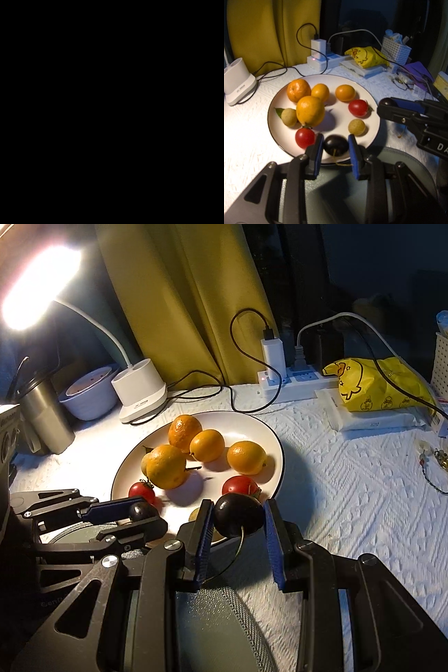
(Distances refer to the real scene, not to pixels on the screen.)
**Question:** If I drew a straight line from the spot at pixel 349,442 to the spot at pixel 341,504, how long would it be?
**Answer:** 8.3 cm.

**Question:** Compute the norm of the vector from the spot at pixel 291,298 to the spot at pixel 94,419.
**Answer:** 46.5 cm.

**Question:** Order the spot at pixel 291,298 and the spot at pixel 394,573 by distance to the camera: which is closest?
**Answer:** The spot at pixel 394,573.

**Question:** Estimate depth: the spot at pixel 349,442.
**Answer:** 20.7 cm.

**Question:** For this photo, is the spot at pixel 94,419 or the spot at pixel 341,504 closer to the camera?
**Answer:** The spot at pixel 341,504.

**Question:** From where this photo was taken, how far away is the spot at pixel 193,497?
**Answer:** 19.9 cm.

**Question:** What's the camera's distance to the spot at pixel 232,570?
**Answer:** 14.3 cm.

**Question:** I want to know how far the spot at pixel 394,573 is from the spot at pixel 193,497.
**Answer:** 19.0 cm.

